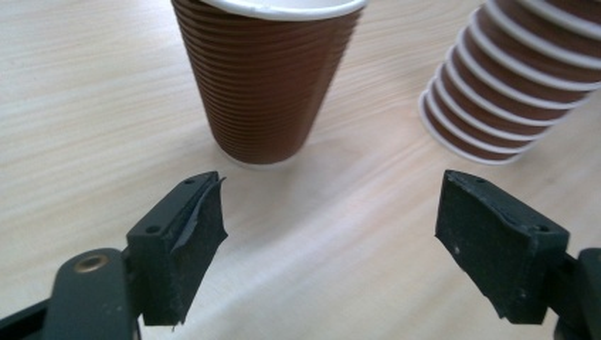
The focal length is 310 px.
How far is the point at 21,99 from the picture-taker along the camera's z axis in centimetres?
19.9

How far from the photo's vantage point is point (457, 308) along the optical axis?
166 millimetres

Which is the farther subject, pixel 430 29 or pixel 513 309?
pixel 430 29

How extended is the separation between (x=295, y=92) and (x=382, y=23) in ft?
0.781

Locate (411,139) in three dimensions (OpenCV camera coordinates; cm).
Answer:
(8.4, -2.3, 23.4)

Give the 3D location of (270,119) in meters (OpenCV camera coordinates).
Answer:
(-0.016, -0.026, 0.156)

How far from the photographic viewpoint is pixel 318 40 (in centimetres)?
12.1

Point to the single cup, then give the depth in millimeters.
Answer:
(265, 78), 131 millimeters

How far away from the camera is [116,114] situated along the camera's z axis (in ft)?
0.671

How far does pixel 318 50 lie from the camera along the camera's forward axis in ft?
0.411

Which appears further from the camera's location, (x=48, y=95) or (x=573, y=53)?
(x=48, y=95)

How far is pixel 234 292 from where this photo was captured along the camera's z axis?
6.03 inches

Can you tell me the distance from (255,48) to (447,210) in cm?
8.9

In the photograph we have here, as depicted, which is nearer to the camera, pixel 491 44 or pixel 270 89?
pixel 270 89

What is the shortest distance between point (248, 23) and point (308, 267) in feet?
0.398

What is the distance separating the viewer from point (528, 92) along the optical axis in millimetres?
178

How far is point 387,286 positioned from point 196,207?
0.416 feet

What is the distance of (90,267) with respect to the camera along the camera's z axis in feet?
0.203
